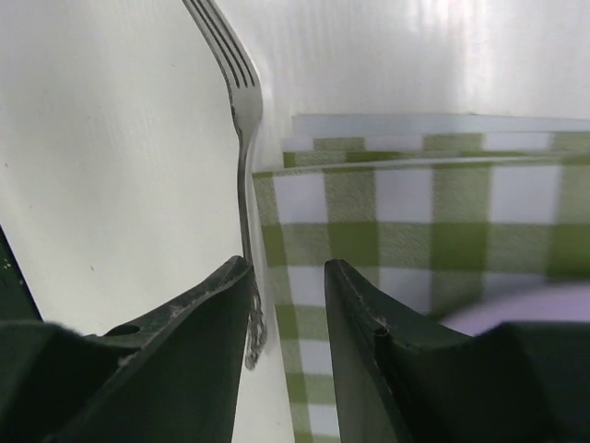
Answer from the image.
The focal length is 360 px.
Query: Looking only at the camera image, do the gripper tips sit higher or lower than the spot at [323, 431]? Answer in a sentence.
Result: The gripper tips are higher in the camera image.
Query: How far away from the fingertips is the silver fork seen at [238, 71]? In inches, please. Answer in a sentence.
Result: The distance separating the silver fork seen at [238, 71] from the fingertips is 3.5 inches.
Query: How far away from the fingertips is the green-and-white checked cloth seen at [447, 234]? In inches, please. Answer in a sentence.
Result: The distance separating the green-and-white checked cloth seen at [447, 234] from the fingertips is 3.0 inches.
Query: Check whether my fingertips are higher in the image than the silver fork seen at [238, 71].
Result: No.
